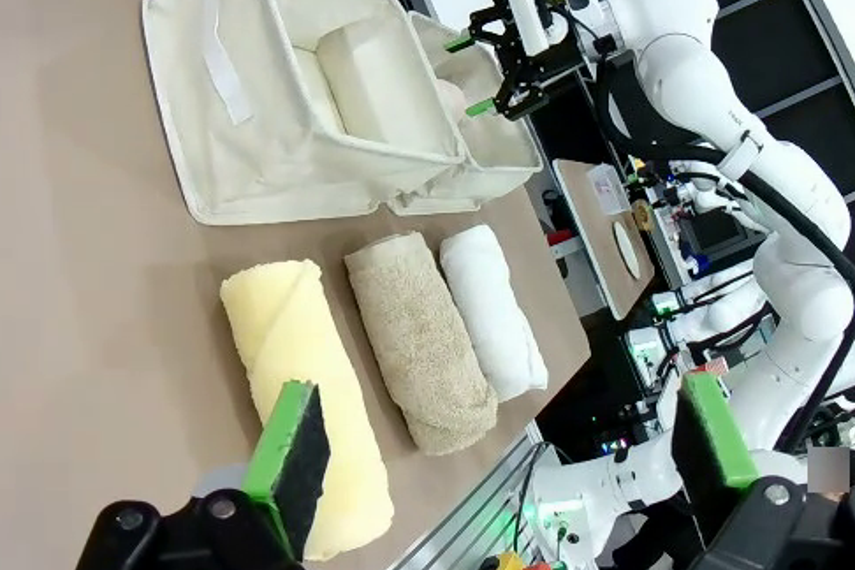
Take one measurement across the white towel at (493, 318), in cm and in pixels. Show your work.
True span ≈ 20.9 cm
Endpoints: (462, 233), (522, 393)
Apparent span = √((522 - 462)² + (393 - 233)²) = 171 px
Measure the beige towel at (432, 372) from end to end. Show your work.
True span ≈ 20.4 cm
Endpoints: (374, 243), (465, 445)
Apparent span = √((465 - 374)² + (445 - 243)²) = 222 px
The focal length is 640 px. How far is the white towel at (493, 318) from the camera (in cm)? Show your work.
Depth = focal length · true span / apparent span = 640 · 20.9 / 171 = 78.2 cm
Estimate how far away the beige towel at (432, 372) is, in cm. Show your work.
Depth = focal length · true span / apparent span = 640 · 20.4 / 222 = 58.8 cm
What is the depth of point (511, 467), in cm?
104.8
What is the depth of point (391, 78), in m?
0.693
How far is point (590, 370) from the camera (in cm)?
215.2
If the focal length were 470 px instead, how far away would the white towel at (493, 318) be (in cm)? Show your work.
Depth = focal length · true span / apparent span = 470 · 20.9 / 171 = 57.4 cm
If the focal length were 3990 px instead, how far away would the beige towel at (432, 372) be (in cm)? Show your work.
Depth = focal length · true span / apparent span = 3990 · 20.4 / 222 = 366.6 cm
